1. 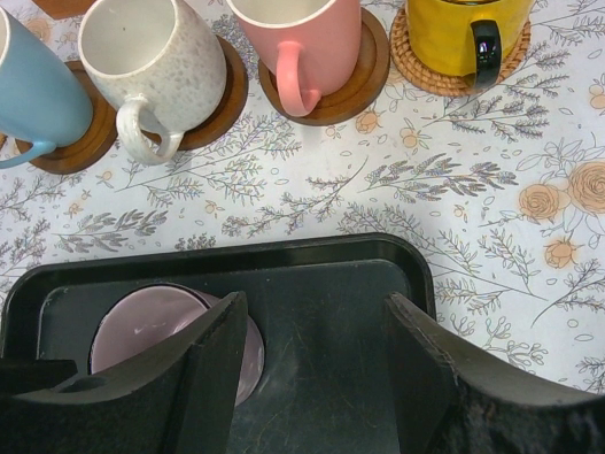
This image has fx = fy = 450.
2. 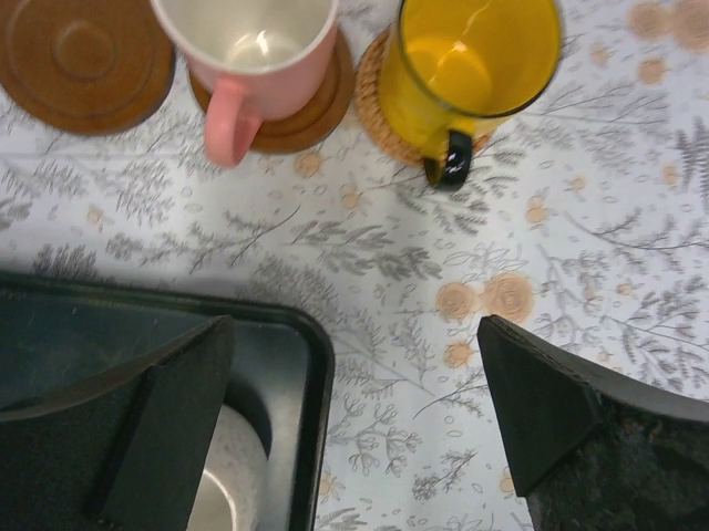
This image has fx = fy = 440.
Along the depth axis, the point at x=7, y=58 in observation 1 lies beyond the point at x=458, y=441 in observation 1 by 24.6 centimetres.
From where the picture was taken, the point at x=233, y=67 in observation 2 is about 18.5 centimetres away.
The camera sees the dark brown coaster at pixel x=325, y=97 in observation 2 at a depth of 28.8 centimetres.
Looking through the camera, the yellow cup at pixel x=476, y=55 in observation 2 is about 29.2 centimetres away.
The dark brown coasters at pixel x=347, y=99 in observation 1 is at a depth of 35.7 centimetres.
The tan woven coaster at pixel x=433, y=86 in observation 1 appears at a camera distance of 35.0 centimetres.
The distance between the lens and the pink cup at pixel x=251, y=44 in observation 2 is 28.0 centimetres.
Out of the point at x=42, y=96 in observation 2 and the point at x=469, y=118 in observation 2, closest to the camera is the point at x=469, y=118 in observation 2.
